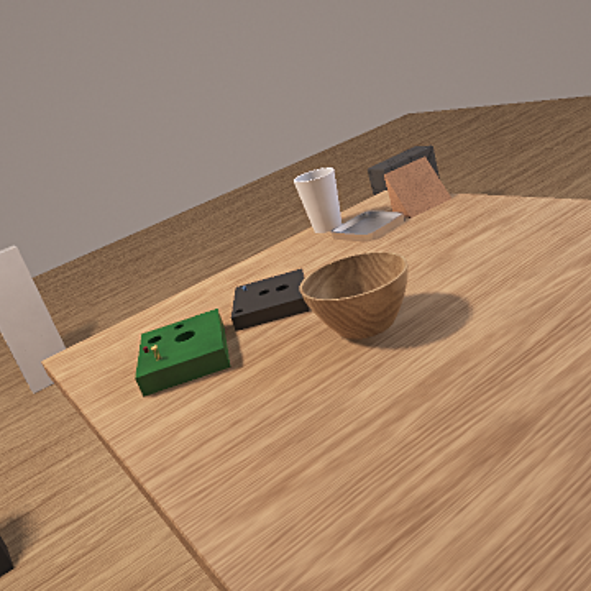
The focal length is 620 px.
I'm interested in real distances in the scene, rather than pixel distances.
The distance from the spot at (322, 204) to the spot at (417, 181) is 0.183 meters.
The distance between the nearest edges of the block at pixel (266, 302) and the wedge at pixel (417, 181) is 0.264 meters.
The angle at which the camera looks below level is 22 degrees.
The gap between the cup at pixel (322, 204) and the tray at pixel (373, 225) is 0.024 meters.
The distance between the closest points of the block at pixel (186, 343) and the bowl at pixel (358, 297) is 0.122 meters.
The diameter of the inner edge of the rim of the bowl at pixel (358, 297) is 0.132 meters.
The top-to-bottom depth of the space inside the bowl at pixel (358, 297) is 0.069 meters.
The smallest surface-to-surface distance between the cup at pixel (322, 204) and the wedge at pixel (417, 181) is 0.094 meters.
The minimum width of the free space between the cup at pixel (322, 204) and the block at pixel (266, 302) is 0.225 meters.
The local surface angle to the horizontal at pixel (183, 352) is 1 degree.
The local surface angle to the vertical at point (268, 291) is 89 degrees.
